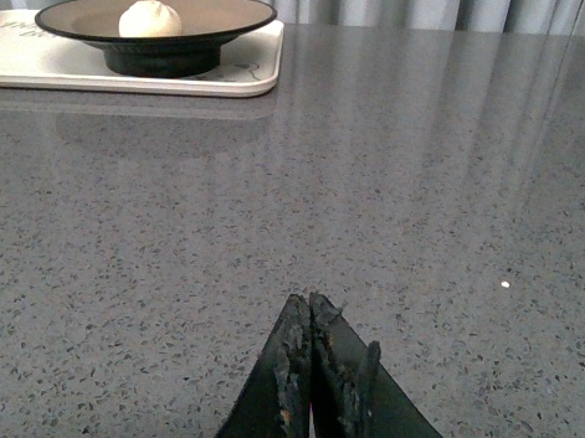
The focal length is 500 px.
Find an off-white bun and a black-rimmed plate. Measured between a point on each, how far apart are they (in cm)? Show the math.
Off-white bun: at (148, 19), depth ≈ 43.4 cm
Black-rimmed plate: at (214, 19), depth ≈ 52.9 cm
Offset across the image ≈ 6.1 cm
Depth offset = 52.9 − 43.4 = 9.5 cm
Distance = √(offset across the image² + depth offset²) = √(6.1² + 9.5²) = 11.3 cm
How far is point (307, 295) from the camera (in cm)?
20.6
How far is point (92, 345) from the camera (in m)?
0.186
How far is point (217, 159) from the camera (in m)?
0.324
